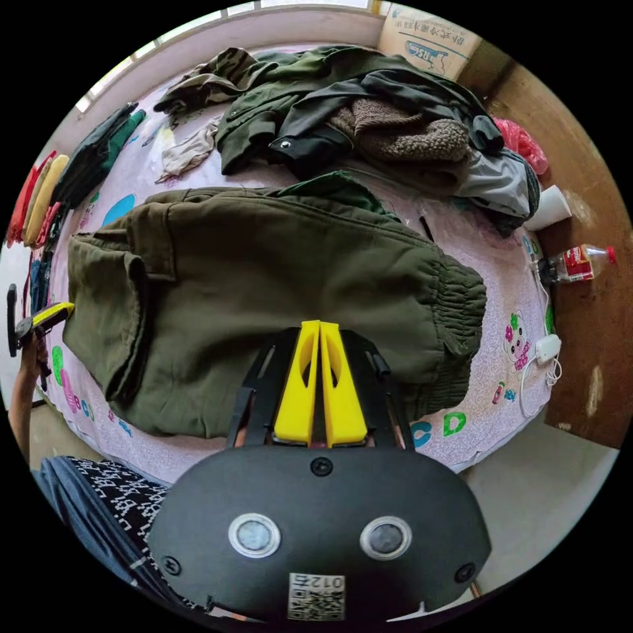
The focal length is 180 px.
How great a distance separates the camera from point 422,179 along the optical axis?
21.5 cm

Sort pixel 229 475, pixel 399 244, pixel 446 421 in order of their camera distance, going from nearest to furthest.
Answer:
1. pixel 229 475
2. pixel 399 244
3. pixel 446 421

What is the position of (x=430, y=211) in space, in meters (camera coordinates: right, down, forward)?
(0.190, -0.187, 0.244)

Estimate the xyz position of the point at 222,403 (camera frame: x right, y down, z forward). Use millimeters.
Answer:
(-120, 101, 200)

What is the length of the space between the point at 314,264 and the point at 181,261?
179 millimetres

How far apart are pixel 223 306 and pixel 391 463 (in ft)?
0.73

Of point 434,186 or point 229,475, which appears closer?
point 229,475

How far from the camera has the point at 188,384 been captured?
20.5 centimetres

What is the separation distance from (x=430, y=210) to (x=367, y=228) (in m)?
0.18

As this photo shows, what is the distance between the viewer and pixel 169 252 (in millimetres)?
189

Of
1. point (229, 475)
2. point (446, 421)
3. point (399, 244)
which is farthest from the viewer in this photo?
point (446, 421)

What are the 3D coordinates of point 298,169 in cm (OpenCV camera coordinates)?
(-2.8, -20.9, 20.1)

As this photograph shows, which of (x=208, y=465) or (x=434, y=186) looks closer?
(x=208, y=465)

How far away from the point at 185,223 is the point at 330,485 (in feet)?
0.86

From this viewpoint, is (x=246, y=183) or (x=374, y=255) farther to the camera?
(x=246, y=183)

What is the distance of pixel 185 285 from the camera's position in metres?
0.21

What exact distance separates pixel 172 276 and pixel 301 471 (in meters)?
0.28

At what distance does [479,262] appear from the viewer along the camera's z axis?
261 millimetres

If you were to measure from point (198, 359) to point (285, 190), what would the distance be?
0.738 feet

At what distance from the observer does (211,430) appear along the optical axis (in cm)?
19.2

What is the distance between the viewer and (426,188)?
0.729 ft

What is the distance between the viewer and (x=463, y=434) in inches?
9.56

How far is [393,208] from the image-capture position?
0.25 metres
